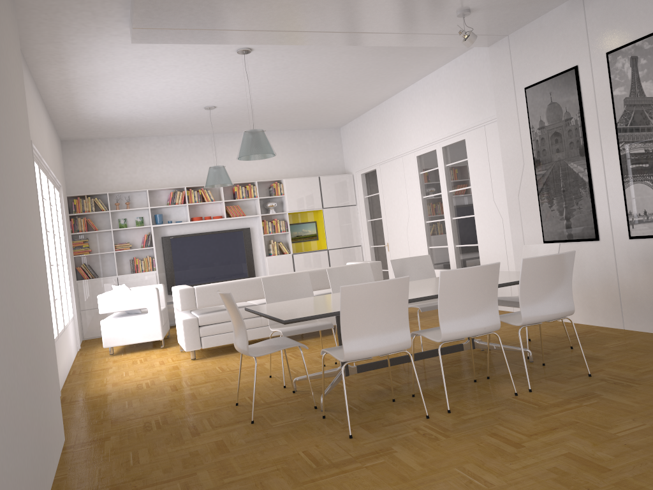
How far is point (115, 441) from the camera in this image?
3.91m

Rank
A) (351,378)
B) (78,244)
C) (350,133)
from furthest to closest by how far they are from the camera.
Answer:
(350,133) → (78,244) → (351,378)

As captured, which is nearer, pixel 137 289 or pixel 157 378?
pixel 157 378

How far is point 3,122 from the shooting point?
303 centimetres

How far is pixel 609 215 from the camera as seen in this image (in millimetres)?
5532

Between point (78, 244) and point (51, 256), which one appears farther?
point (78, 244)

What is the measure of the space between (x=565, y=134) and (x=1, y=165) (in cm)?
521

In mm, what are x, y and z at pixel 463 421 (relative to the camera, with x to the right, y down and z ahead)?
(846, 1164, 3497)

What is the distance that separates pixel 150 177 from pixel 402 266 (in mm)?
6316

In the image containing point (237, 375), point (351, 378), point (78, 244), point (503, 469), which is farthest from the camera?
point (78, 244)

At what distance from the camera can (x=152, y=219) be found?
34.1 ft

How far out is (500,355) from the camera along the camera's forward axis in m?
5.05

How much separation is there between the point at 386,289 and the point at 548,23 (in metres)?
4.09

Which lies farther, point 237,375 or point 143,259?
point 143,259

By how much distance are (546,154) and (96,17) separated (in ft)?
15.7

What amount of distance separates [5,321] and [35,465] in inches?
32.6

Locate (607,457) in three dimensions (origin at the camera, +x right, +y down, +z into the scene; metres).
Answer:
(1.37, 1.09, 2.76)

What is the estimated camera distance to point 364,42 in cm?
624

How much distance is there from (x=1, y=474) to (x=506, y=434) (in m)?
2.50

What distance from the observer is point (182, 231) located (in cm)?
1057

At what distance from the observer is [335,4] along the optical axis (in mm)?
5139

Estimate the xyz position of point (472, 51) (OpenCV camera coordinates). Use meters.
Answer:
(1.93, -2.40, 7.51)

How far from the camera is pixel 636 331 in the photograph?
537cm
